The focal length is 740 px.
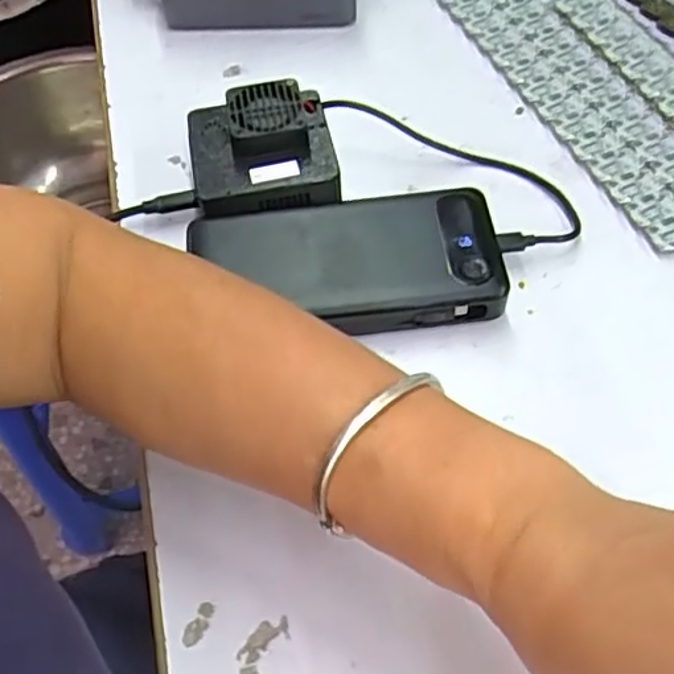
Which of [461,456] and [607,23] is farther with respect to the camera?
[607,23]

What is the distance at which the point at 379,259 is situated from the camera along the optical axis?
36.9cm

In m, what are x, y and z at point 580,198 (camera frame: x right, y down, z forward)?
(0.138, -0.078, 0.423)

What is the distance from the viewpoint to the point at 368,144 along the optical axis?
1.425ft

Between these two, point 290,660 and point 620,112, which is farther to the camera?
point 620,112

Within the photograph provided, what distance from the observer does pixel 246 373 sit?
0.253 m

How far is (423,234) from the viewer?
1.223 feet

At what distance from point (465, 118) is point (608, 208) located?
11.4 centimetres

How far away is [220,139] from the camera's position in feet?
1.335

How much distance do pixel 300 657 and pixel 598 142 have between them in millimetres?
328

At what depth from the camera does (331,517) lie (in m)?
0.247

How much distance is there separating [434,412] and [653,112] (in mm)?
303

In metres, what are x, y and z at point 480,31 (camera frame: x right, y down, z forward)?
(0.096, -0.206, 0.501)

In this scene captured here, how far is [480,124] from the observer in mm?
470

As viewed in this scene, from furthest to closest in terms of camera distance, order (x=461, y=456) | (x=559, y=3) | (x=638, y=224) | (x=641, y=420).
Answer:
(x=559, y=3) → (x=638, y=224) → (x=641, y=420) → (x=461, y=456)

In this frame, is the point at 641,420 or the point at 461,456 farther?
the point at 641,420

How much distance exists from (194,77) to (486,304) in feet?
0.856

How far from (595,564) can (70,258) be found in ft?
0.639

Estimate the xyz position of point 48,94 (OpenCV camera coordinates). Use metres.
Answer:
(-0.325, -0.273, 0.833)

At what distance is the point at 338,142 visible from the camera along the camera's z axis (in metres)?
0.430

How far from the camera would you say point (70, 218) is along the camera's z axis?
0.272m

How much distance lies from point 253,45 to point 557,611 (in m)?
0.432

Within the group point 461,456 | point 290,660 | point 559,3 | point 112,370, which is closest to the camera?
point 461,456
